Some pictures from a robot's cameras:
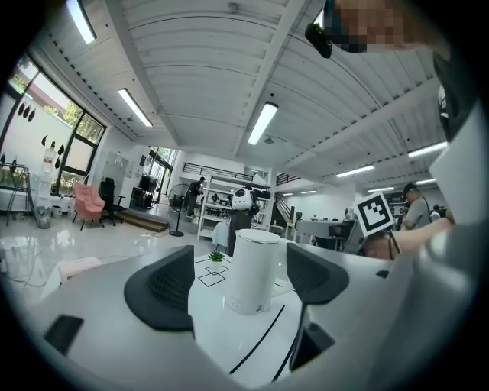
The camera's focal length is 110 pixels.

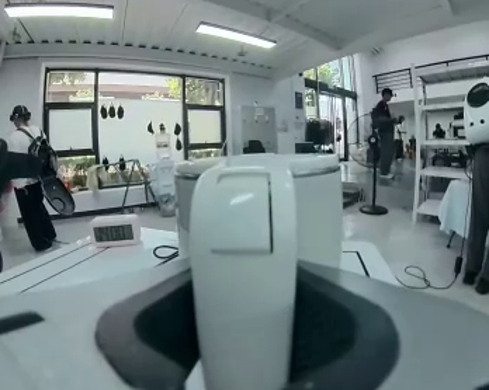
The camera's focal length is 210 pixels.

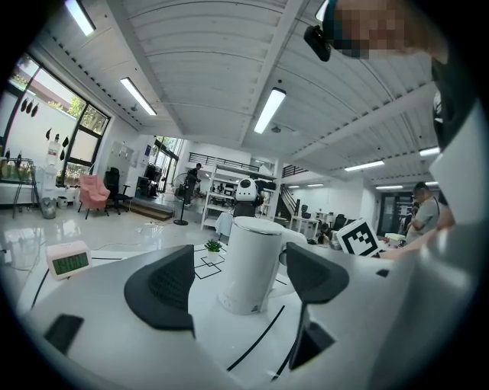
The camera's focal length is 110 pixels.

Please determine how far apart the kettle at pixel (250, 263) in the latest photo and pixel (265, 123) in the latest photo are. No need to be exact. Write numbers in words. two hundred twenty-six centimetres
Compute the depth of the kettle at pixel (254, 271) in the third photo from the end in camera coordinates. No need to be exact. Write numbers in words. twenty-seven centimetres
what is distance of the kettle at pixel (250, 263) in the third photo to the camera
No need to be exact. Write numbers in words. twenty-two centimetres
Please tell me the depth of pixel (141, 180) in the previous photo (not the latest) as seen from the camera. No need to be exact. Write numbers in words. three hundred sixty-six centimetres
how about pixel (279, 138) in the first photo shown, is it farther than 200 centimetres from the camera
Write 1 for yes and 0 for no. 1
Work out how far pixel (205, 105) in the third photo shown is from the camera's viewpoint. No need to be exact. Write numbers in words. two hundred two centimetres
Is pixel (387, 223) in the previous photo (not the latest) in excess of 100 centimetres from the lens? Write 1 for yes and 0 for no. 1
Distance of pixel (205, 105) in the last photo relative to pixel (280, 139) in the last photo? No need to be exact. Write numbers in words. two hundred eleven centimetres
